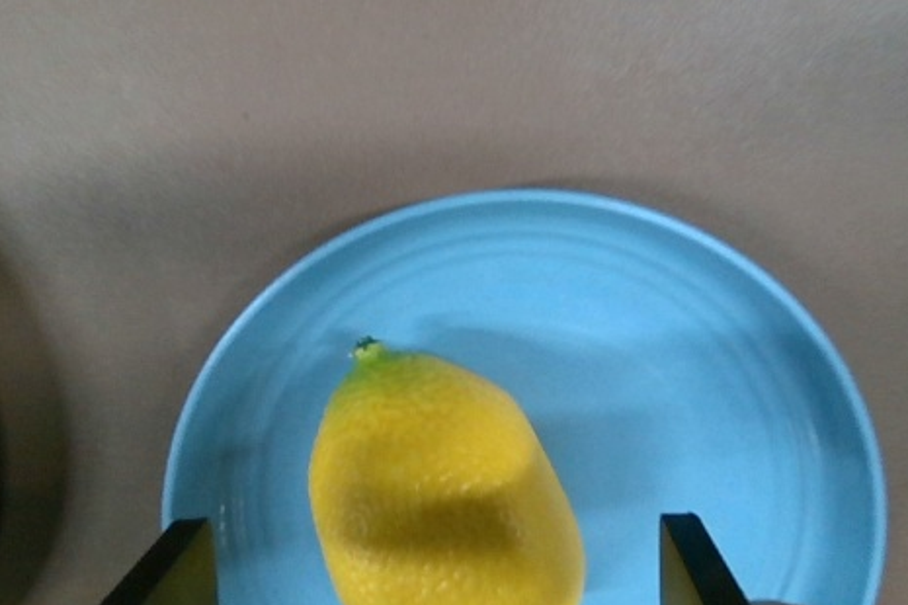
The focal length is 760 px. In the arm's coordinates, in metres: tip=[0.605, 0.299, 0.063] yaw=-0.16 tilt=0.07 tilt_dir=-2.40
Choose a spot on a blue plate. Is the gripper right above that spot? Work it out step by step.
Blue plate: at (676, 385)
Spot straight below the gripper: (440, 519)
Error right in the picture ≈ 0.062 m
Error up in the picture ≈ 0.013 m
Picture right, in the arm's axes = (cos(yaw), sin(yaw)) = (cos(-0.16), sin(-0.16)) = (0.987, -0.159)
Picture up, in the arm's axes = (-sin(yaw), cos(yaw)) = (0.159, 0.987)
Move = error right · picture right + error up · picture up = 0.062 · (0.987, -0.159) + 0.013 · (0.159, 0.987) = (0.063, 0.003) m
Goal = tip + move = (0.605, 0.299) + (0.063, 0.003) = (0.668, 0.302) m
Length of the move = √(0.063² + 0.003²) = 0.063 m
Lined up (within 0.02 m)? 0.063 ≥ 0.02, so no
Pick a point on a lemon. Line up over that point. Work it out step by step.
Lemon: at (452, 545)
Spot straight below the gripper: (440, 519)
Error right in the picture ≈ 0.003 m
Error up in the picture ≈ -0.006 m
Picture right, in the arm's axes = (cos(yaw), sin(yaw)) = (cos(-0.16), sin(-0.16)) = (0.987, -0.159)
Picture up, in the arm's axes = (-sin(yaw), cos(yaw)) = (0.159, 0.987)
Move = error right · picture right + error up · picture up = 0.003 · (0.987, -0.159) + (-0.006) · (0.159, 0.987) = (0.002, -0.006) m
Goal = tip + move = (0.605, 0.299) + (0.002, -0.006) = (0.607, 0.293) m
Length of the move = √(0.002² + (-0.006)²) = 0.006 m
Already lined up (within 0.02 m)? 0.006 < 0.02, so yes
